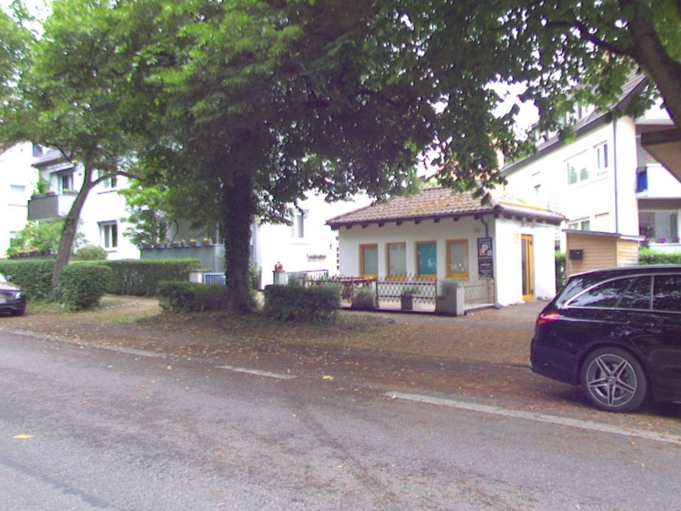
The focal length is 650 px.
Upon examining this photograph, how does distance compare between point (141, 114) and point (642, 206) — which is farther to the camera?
point (642, 206)

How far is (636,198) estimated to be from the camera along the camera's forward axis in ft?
76.8

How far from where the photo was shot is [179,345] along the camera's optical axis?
12.1 m

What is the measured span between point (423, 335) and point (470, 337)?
930 mm

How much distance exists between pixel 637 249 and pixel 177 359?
1553 centimetres

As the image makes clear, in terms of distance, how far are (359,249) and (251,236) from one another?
301 inches

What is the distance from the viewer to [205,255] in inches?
968

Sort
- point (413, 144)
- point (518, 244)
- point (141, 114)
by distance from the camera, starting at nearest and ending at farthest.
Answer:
1. point (141, 114)
2. point (413, 144)
3. point (518, 244)

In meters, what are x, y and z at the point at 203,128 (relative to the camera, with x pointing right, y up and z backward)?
(-2.09, 1.90, -10.15)

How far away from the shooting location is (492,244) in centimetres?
1867

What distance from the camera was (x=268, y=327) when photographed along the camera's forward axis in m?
13.7

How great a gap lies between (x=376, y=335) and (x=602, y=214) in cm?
1568

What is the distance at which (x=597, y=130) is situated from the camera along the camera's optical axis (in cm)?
2535

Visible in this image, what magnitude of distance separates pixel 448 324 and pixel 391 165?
12.3 feet

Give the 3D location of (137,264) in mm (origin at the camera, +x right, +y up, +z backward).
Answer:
(-7684, -337, -25335)

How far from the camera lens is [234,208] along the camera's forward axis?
1471 cm

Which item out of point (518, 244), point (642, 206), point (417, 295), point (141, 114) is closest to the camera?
point (141, 114)

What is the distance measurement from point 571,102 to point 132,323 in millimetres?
11713

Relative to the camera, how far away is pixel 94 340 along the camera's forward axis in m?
12.9

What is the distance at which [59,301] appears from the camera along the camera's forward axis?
20390 millimetres

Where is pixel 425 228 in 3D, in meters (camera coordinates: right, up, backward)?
(2.68, 0.81, -20.36)

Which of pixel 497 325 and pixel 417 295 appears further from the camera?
pixel 417 295

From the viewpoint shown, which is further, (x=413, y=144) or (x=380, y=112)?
(x=413, y=144)
